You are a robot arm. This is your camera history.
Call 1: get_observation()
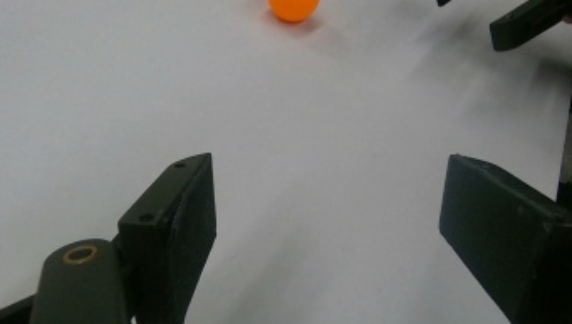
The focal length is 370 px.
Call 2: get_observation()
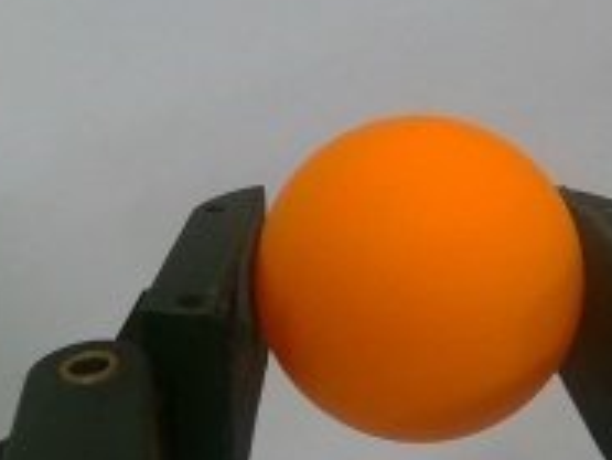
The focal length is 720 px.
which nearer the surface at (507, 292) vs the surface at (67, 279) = The surface at (507, 292)
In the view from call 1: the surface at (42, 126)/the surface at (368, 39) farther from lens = The surface at (368, 39)
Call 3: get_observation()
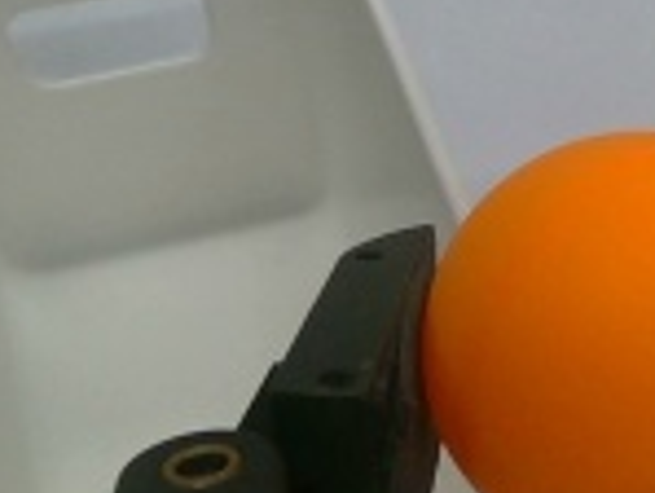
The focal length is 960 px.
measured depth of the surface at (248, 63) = 0.236 m
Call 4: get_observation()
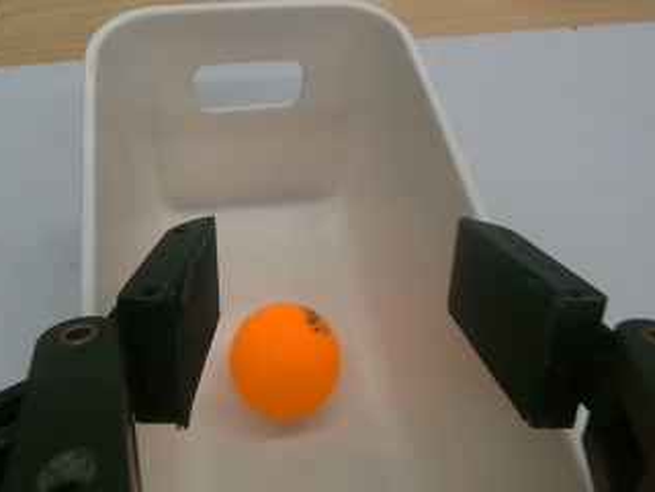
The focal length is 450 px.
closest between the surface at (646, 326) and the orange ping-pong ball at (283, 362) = The surface at (646, 326)
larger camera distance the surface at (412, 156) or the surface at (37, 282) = The surface at (37, 282)
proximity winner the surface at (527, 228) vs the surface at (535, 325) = The surface at (535, 325)
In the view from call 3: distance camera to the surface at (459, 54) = 0.309 m
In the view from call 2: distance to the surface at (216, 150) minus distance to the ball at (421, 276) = 0.201 m
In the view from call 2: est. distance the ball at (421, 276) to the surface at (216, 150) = 0.209 m
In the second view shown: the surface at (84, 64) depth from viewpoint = 0.297 m
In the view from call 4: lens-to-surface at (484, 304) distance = 0.090 m
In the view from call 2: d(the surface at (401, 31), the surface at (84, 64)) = 0.139 m
